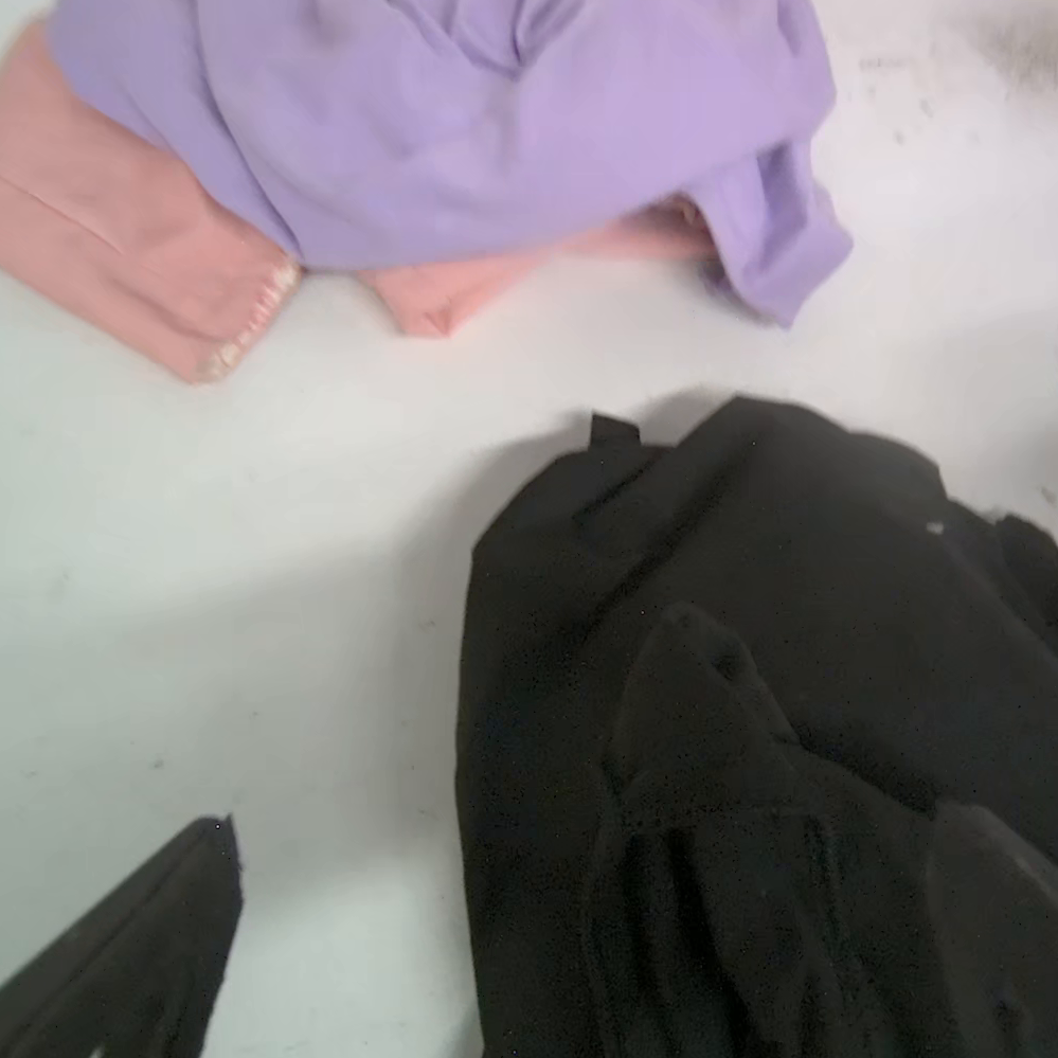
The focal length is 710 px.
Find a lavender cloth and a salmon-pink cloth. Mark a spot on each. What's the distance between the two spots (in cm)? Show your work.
Lavender cloth: at (431, 74), depth ≈ 25.6 cm
Salmon-pink cloth: at (78, 207), depth ≈ 28.7 cm
Offset across the image ≈ 15.3 cm
Depth offset = 28.7 − 25.6 = 3.1 cm
Straight-line distance = √(offset across the image² + depth offset²) = √(15.3² + 3.1²) = 15.6 cm
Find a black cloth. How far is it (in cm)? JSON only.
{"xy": [848, 665], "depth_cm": 19.2}
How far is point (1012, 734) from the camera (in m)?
0.189
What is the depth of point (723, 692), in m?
0.157
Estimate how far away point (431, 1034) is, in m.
0.204
